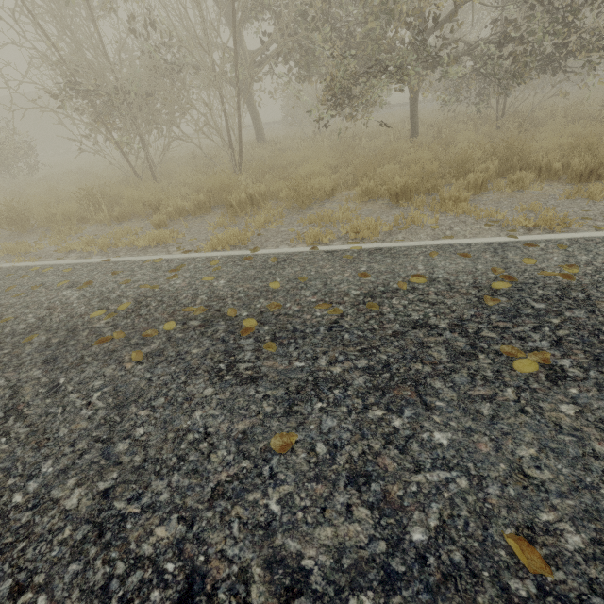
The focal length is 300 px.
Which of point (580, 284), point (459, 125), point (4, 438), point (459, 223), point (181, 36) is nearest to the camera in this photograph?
point (4, 438)

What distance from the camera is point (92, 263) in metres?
4.43

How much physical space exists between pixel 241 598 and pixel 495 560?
926 mm

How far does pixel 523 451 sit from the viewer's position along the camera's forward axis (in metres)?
1.39

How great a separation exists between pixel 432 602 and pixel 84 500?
1.55 meters

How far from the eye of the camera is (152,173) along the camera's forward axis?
1000 centimetres

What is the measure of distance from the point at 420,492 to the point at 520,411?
2.34 ft

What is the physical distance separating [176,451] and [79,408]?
0.85m

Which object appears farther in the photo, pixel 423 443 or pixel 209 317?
pixel 209 317

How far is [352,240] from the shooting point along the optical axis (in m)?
4.32

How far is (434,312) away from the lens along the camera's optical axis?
2.37 metres

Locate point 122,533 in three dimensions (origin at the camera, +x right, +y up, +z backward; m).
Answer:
(-0.78, -1.00, -1.31)

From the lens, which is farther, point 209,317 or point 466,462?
point 209,317

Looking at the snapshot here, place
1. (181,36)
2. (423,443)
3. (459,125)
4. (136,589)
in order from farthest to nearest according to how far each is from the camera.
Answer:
1. (459,125)
2. (181,36)
3. (423,443)
4. (136,589)

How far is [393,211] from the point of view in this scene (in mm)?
5172

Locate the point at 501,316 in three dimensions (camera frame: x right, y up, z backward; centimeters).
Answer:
(147, -11, -223)

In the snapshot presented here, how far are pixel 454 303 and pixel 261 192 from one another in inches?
202

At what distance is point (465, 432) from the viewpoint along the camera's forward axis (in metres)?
1.50

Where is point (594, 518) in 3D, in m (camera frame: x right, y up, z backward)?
(1.11, -0.83, -1.15)

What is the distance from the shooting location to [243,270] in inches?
139

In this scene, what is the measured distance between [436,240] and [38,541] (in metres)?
4.10

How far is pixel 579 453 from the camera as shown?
4.44 feet
